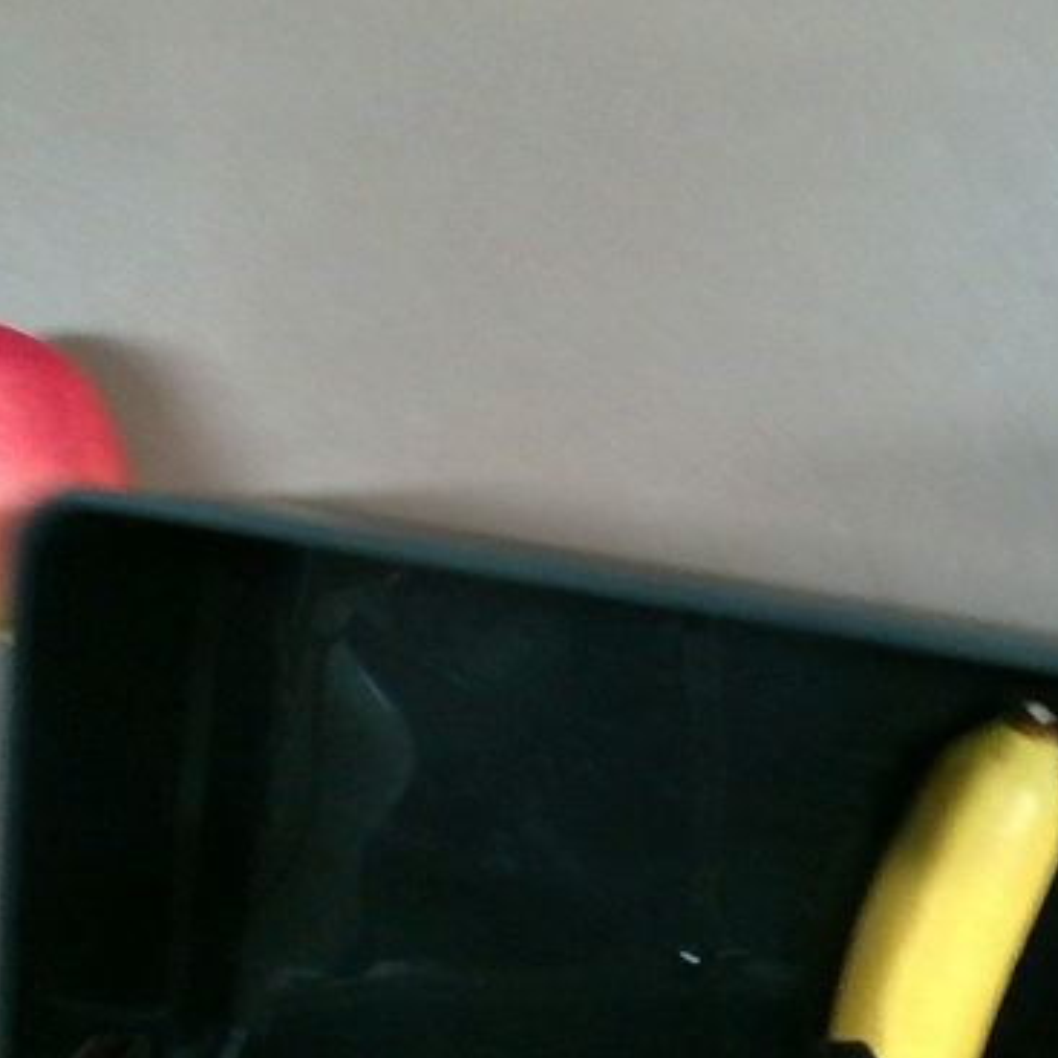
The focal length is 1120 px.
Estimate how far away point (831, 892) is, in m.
0.33
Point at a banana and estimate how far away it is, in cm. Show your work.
Location: (975, 854)
Endpoints: (865, 901), (1022, 947)
Size in the image = sqrt((1022 - 865)^2 + (947 - 901)^2) = 164 px
Actual size: about 4.1 cm
Distance from the camera = focal length * actual size / size in the image = 1120 * 4.1 / 164 = 28.0 cm
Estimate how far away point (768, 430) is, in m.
0.30
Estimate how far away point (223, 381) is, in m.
0.30
